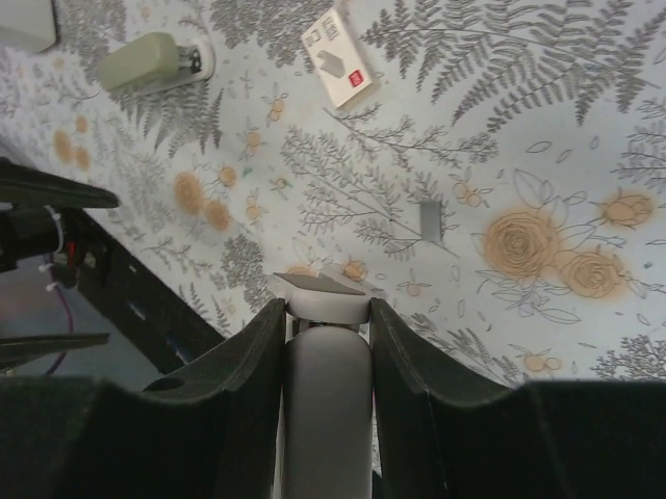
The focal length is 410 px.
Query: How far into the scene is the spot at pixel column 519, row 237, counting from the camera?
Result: About 24.3cm.
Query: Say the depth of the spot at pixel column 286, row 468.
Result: About 11.7cm.
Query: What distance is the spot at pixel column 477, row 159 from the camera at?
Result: About 24.4cm.
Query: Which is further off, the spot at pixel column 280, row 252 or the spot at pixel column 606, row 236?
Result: The spot at pixel column 280, row 252.
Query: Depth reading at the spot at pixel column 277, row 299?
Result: About 13.9cm.
